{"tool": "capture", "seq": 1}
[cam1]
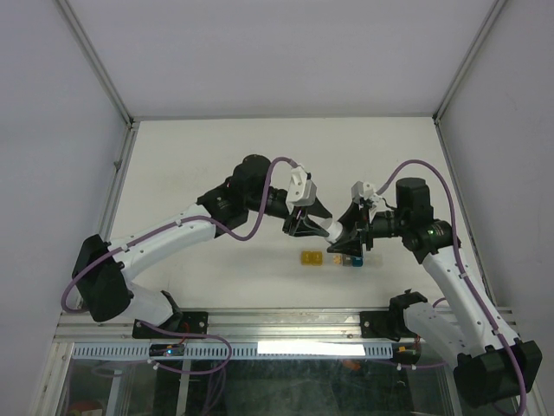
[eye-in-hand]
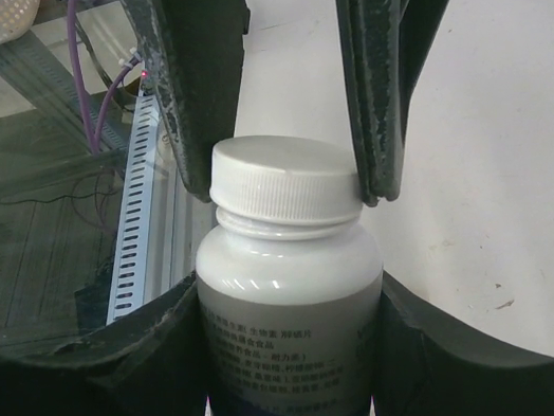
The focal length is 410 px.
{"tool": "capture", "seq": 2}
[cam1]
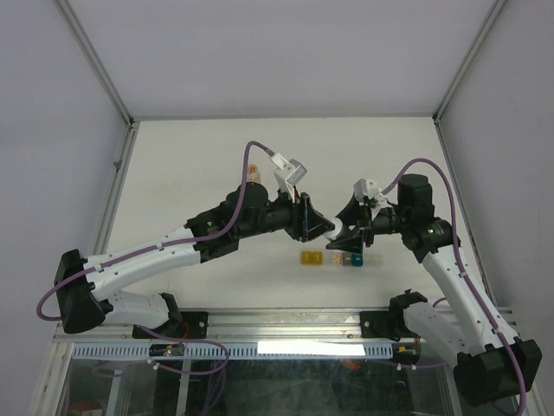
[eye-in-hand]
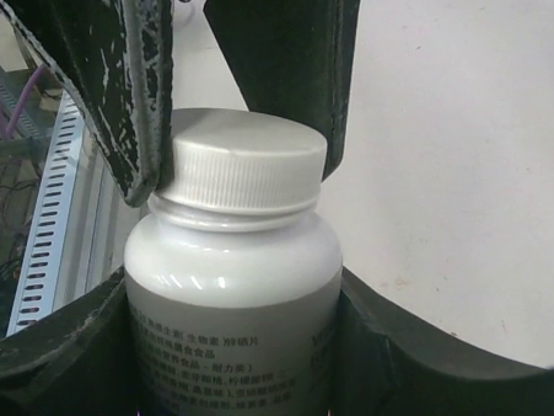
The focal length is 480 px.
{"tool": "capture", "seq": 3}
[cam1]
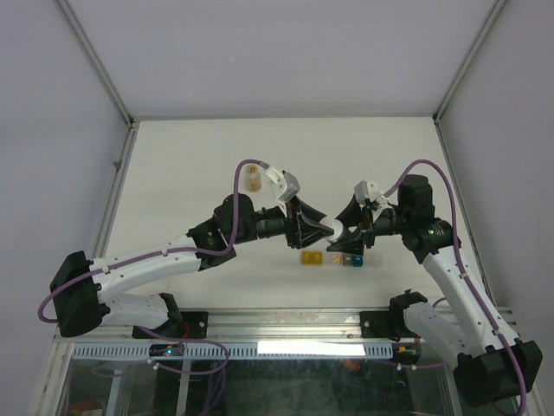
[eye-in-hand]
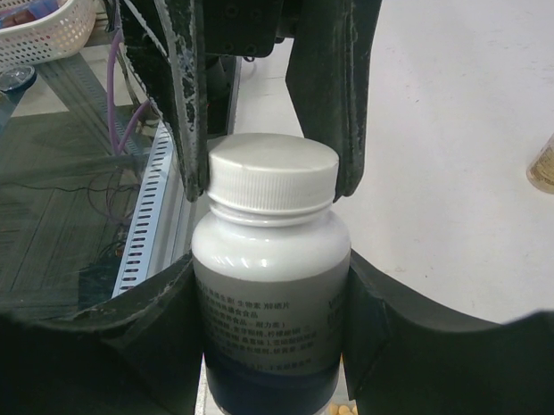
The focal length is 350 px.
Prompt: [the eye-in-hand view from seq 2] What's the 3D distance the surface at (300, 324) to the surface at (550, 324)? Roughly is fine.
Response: about 33cm

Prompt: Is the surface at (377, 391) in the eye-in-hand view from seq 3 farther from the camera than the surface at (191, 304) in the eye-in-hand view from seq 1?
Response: no

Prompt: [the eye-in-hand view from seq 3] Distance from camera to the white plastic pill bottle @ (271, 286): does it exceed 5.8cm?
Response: yes

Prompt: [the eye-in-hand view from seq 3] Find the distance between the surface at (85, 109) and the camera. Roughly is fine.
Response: about 80cm

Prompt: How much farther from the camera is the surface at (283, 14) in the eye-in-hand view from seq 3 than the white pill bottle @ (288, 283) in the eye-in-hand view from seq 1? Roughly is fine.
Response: 6cm

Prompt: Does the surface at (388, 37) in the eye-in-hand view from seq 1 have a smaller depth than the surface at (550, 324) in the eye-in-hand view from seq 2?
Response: yes

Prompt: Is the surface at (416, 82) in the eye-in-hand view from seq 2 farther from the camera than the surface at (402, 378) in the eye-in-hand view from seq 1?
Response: yes

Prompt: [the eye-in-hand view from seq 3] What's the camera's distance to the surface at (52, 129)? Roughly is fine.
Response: about 78cm

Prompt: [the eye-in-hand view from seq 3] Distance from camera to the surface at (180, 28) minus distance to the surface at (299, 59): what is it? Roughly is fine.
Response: about -5cm

